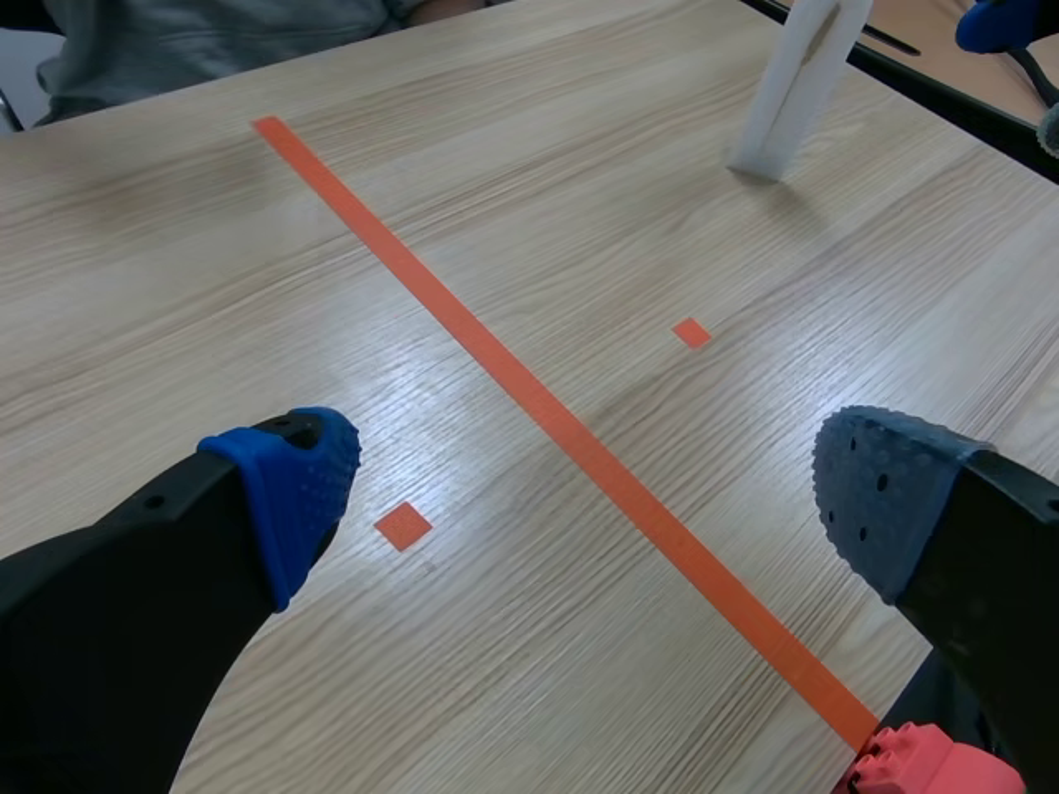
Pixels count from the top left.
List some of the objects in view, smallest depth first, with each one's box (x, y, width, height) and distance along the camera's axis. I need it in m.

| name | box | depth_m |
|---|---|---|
| orange tape strip | [255, 117, 622, 632] | 0.292 |
| orange tape square | [376, 501, 56, 50] | 0.311 |
| orange tape square | [673, 318, 39, 31] | 0.408 |
| white plastic stand | [728, 0, 144, 180] | 0.426 |

